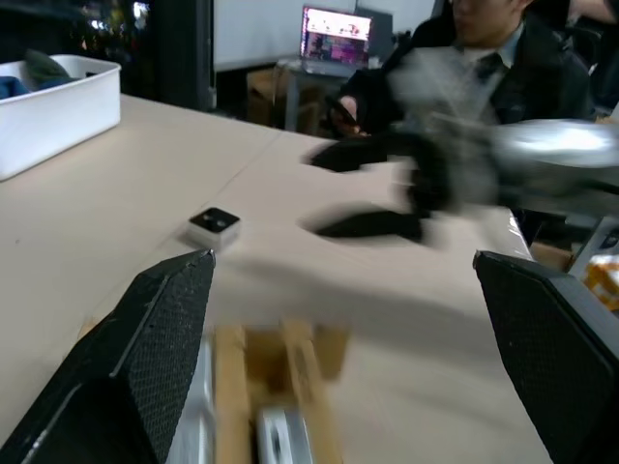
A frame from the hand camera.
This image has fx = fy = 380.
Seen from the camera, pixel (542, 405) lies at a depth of 74 millimeters.
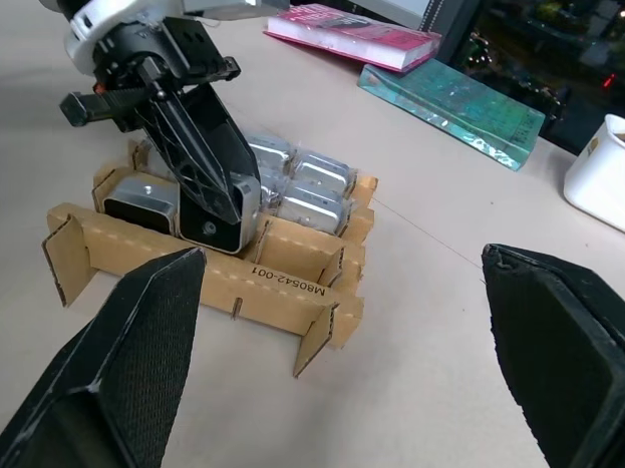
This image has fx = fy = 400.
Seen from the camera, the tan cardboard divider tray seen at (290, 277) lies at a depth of 226 millimeters.
